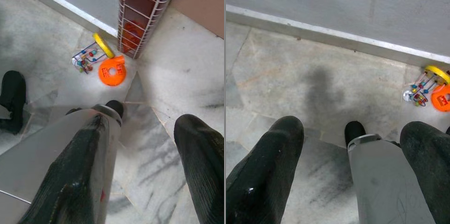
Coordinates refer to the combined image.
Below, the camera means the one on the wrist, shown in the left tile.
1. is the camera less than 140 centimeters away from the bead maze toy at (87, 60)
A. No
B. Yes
B. Yes
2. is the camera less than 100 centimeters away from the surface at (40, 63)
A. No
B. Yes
B. Yes
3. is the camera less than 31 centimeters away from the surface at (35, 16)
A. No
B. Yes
A. No
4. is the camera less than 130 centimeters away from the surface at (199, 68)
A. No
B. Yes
B. Yes
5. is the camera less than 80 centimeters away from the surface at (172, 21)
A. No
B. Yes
B. Yes
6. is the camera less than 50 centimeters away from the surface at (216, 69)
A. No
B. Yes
A. No
